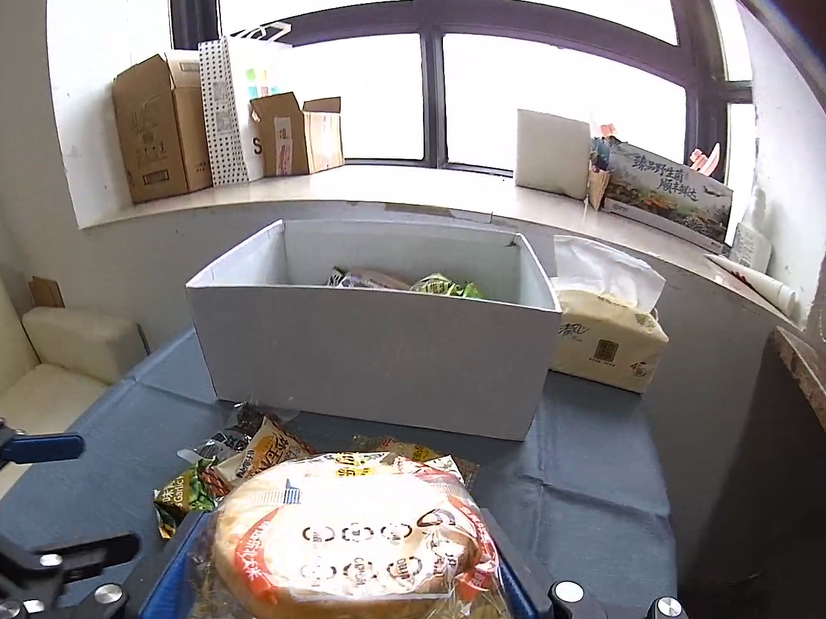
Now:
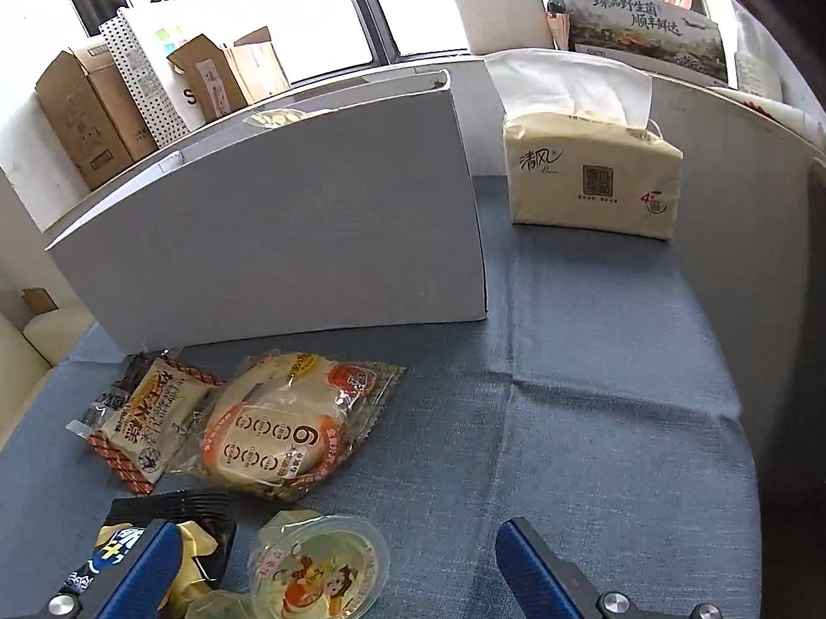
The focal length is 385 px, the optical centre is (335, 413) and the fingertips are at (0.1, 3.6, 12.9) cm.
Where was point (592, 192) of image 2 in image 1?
[599, 357]
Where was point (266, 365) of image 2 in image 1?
[389, 450]
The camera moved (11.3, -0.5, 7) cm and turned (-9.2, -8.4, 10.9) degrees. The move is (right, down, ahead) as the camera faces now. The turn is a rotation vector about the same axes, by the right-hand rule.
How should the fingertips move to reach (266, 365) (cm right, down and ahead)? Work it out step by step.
Same point in image 1: (389, 450)
Lens distortion: small
With the camera's turn undone = (389, 450) rotated by (9.2, 8.4, -10.9) degrees = (448, 372)
Shift in x = 448 - 266 = 182 px
Pixels from centre = 448 - 335 = 113 px
Depth = (focal length * move right - pixels from centre * move ahead) / shift = (385 * 11.3 - 113 * 7) / 182 = (4350.5 - 791) / 182 = 3559.5 / 182 = 19.6 cm
Right of the camera = (x - centre x) * depth / focal length = (266 - 335) * 19.6 / 385 = -3.5 cm
Down from the camera = (y - centre y) * depth / focal length = (365 - 413) * 19.6 / 385 = -2.4 cm
From the fingertips = (right, down, depth) - fingertips = (-3.5, -2.4, 19.6) - (0.1, 3.6, 12.9) = (-3.6, -6.0, 6.7) cm
Between the fingers? no
